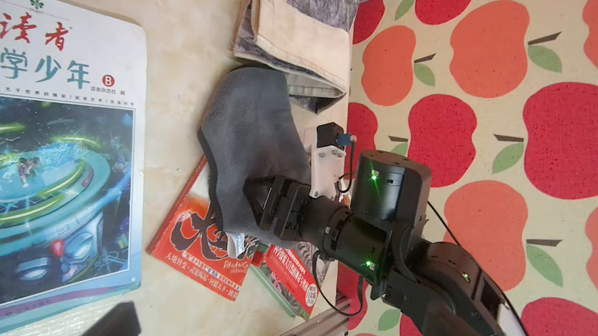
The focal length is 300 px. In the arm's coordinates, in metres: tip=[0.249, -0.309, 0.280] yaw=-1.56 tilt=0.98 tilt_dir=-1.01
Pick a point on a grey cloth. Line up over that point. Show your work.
Grey cloth: pixel (251, 133)
Where the gripper would land: (44, 206)
Gap right in the picture ~ 0.226 m
Gap up in the picture ~ 0.062 m
Picture right, in the arm's axes = (cos(yaw), sin(yaw)) = (cos(-1.56), sin(-1.56)) = (0.011, -1.000)
Picture up, in the arm's axes = (-sin(yaw), cos(yaw)) = (1.000, 0.011)
Move = gap right * picture right + gap up * picture up = 0.226 * (0.011, -1.000) + 0.062 * (1.000, 0.011) = (0.064, -0.225) m
Goal = tip + move = (0.249, -0.309) + (0.064, -0.225) = (0.313, -0.534) m
Length of the move = sqrt(0.064**2 + (-0.225)**2) = 0.234 m
Lined up before moving (within 0.02 m)? 0.234 >= 0.02, so no
